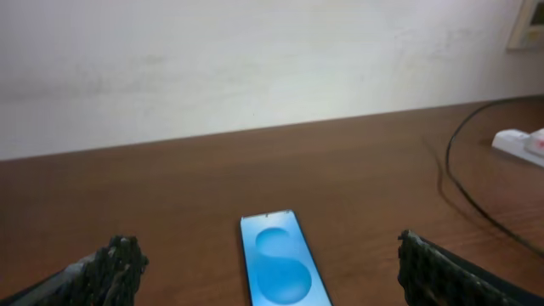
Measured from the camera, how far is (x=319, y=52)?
0.601 meters

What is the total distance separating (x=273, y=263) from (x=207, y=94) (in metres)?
0.397

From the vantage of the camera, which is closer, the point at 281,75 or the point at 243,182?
the point at 243,182

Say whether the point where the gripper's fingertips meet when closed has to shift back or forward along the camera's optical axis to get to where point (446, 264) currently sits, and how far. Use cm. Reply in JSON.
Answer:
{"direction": "back", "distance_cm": 2.2}

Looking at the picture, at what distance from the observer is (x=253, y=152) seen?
1.783 feet

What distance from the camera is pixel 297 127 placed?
25.43 inches

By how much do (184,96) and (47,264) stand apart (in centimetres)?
36.6

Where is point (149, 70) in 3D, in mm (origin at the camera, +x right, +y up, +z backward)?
(-240, 162, -533)

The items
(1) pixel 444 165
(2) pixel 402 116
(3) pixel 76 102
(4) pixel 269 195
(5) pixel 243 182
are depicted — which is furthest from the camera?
(2) pixel 402 116

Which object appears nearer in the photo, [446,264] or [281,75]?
[446,264]

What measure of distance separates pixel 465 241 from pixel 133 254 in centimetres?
37.1

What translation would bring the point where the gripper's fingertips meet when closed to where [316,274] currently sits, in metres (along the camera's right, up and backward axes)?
(0.047, -0.093, -0.193)

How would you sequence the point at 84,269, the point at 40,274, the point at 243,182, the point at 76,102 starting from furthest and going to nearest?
1. the point at 76,102
2. the point at 243,182
3. the point at 40,274
4. the point at 84,269

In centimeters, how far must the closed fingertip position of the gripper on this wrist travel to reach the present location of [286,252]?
23.4

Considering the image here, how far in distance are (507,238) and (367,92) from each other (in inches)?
16.93

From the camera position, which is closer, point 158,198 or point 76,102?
point 158,198

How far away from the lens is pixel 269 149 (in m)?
0.553

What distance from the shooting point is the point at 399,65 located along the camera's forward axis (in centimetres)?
66.3

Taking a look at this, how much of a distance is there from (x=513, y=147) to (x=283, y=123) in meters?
0.449

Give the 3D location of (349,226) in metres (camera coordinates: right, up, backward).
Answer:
(0.099, -0.094, -0.355)

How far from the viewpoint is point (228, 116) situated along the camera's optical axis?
0.615 m

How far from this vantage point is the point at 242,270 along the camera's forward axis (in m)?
0.300

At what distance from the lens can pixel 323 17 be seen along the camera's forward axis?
0.570 m

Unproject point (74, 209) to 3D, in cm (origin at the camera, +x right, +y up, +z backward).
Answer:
(-29.0, -8.2, -40.0)

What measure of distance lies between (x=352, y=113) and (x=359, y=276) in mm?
475

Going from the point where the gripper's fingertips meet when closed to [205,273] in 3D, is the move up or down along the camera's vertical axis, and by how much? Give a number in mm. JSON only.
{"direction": "down", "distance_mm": 96}

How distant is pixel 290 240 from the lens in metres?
0.331
